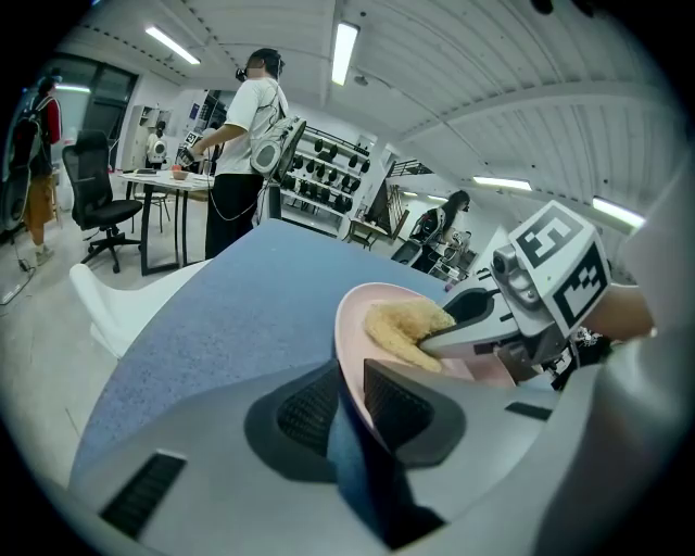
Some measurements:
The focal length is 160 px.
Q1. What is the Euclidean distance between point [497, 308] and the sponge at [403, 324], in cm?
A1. 9 centimetres

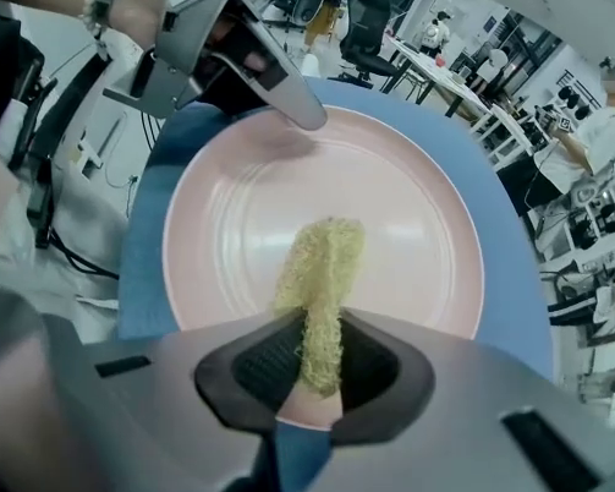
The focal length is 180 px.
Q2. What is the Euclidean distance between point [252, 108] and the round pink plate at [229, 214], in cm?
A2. 11 centimetres

